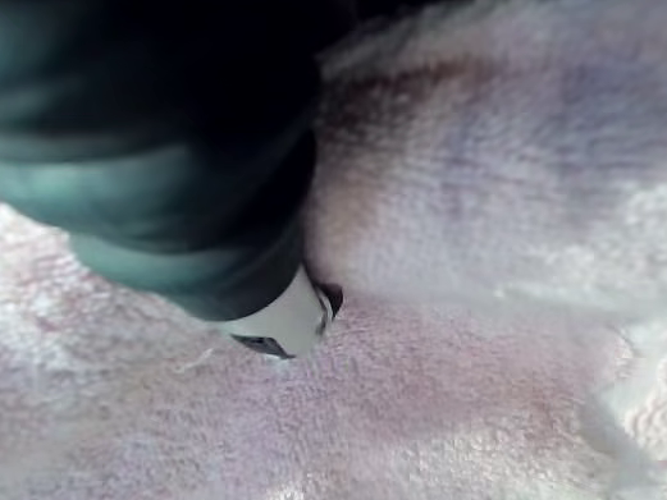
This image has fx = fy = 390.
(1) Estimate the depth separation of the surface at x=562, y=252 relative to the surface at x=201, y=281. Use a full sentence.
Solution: From the viewpoint, the surface at x=562, y=252 is farther than the surface at x=201, y=281 by approximately 0.023 meters.
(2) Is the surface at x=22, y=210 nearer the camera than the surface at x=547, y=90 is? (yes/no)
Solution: yes
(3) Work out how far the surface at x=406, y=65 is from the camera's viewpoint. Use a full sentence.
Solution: The distance from the camera to the surface at x=406, y=65 is 0.094 meters.
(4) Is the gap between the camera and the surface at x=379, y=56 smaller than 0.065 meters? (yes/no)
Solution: no
